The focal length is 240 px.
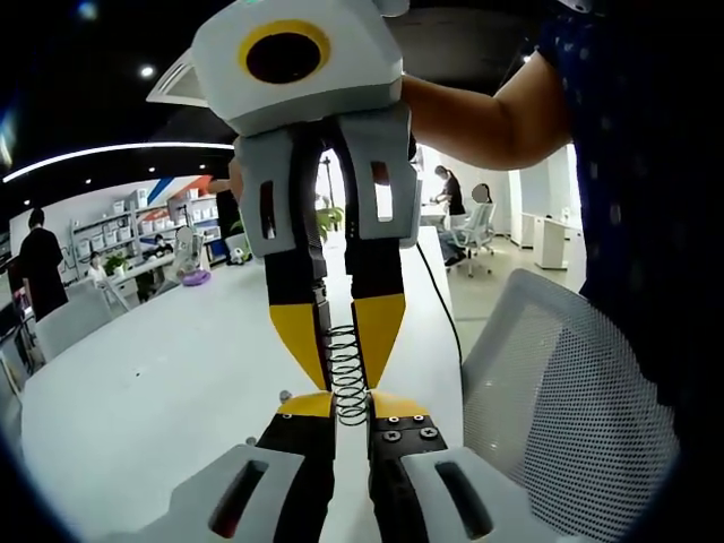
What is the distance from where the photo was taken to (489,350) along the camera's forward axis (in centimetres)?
28.6

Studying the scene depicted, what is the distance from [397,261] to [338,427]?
0.244m

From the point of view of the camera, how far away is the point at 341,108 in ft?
0.277

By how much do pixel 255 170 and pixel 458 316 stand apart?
229.6 centimetres

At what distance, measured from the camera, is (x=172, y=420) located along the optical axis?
23.8 cm

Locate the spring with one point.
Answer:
(348, 360)

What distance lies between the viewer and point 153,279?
2.965 metres

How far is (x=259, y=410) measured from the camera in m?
0.282

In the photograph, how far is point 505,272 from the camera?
2989 mm

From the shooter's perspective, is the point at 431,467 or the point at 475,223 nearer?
the point at 431,467

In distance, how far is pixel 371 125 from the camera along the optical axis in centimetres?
9.0

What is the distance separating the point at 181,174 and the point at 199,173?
0.570 m

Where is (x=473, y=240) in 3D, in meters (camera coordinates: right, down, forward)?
(1.482, -0.521, 2.729)

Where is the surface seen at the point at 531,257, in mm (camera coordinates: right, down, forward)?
(3130, -435, 3421)

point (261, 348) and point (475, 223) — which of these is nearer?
point (261, 348)

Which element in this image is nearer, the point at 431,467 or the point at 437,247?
the point at 431,467

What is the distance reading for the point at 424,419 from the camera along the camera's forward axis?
76mm

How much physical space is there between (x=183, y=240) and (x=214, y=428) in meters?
2.937
